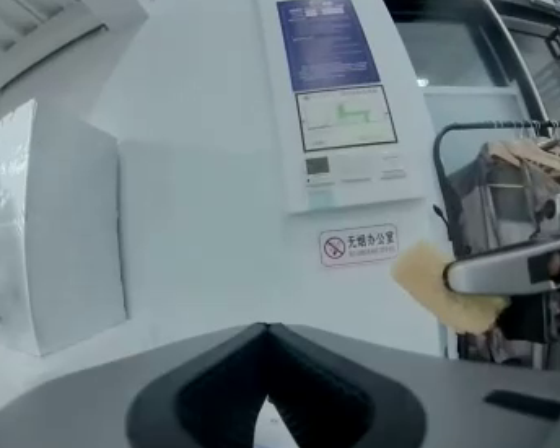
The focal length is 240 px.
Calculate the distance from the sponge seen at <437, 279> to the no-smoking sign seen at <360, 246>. about 22.8 inches
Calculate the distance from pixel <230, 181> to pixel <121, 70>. about 29.9 inches
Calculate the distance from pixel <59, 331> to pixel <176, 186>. about 21.9 inches
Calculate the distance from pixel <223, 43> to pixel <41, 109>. about 27.5 inches
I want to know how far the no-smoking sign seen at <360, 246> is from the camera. about 29.3 inches
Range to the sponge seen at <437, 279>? about 7.0 inches
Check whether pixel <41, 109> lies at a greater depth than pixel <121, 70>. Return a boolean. false
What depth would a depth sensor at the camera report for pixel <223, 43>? about 31.9 inches
